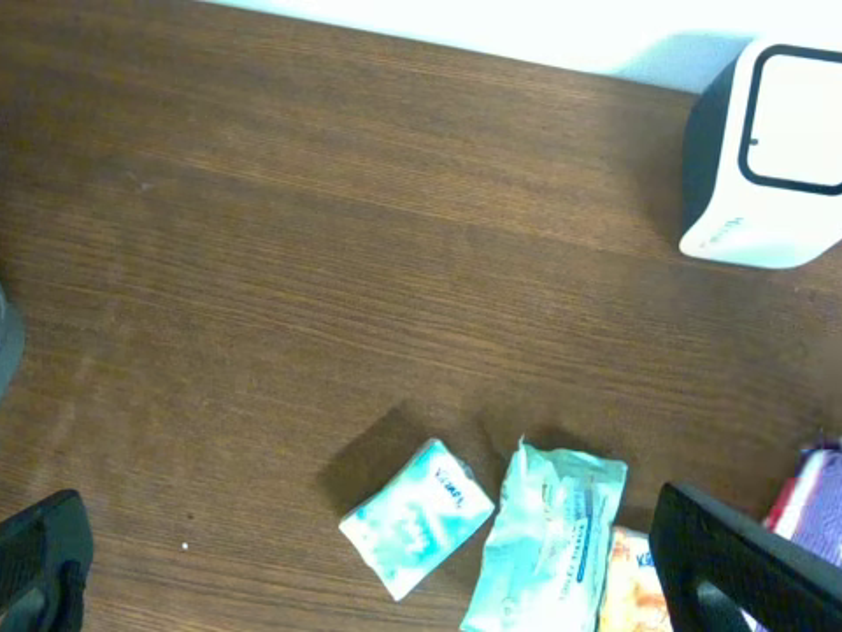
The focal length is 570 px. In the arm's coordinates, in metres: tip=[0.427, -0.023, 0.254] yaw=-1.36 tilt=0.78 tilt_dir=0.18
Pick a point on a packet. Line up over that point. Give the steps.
Packet: at (539, 588)
Going straight down, the gripper lands at: (360, 512)
Offset right in the image: about 0.095 m
Offset up in the image: about -0.038 m
Image right, in the arm's axes = (cos(yaw), sin(yaw)) = (cos(-1.36), sin(-1.36)) = (0.209, -0.978)
Image up, in the arm's axes = (-sin(yaw), cos(yaw)) = (0.978, 0.209)
Move = offset right * image right + offset up * image up = 0.095 * (0.209, -0.978) + (-0.038) * (0.978, 0.209) = (-0.017, -0.101) m
Target = tip + move = (0.427, -0.023) + (-0.017, -0.101) = (0.410, -0.124) m
Length of the move = sqrt((-0.017)^2 + (-0.101)^2) = 0.102 m
Already lined up (within 0.02 m)? 0.102 >= 0.02, so no
